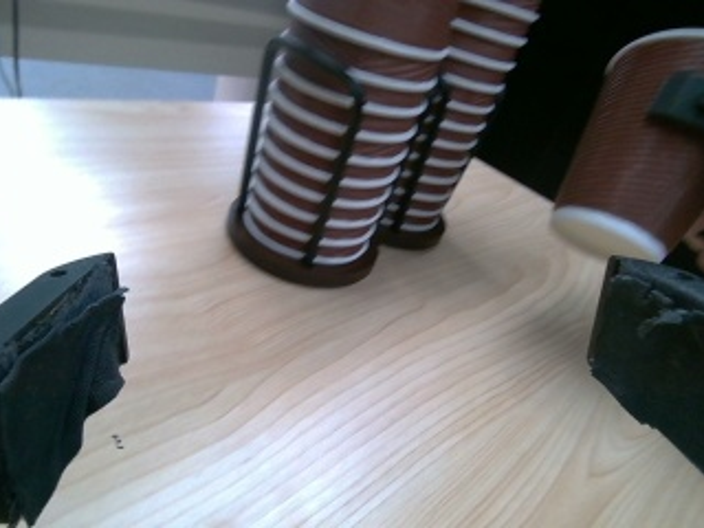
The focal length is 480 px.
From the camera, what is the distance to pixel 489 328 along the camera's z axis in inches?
12.79

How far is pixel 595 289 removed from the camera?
43.0cm

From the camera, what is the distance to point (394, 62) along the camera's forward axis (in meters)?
0.23

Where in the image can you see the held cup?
(647,144)

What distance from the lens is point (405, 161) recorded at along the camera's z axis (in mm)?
318

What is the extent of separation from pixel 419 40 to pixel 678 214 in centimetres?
16.0

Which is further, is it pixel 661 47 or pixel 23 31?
pixel 23 31

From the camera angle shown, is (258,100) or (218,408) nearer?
(218,408)

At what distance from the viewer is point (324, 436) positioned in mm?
211

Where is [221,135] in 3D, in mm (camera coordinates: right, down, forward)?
(-126, -124, 448)

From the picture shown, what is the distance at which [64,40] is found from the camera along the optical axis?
1.33 m

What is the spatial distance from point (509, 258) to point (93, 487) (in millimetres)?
357

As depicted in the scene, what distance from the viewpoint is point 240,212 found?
314mm

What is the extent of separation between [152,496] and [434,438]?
0.423 ft

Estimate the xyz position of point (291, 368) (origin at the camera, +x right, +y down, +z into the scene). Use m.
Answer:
(-0.031, 0.052, 0.238)

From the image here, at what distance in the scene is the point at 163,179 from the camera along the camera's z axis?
1.139 feet

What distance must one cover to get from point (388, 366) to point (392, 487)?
0.235 feet

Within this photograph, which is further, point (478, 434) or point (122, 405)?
point (478, 434)
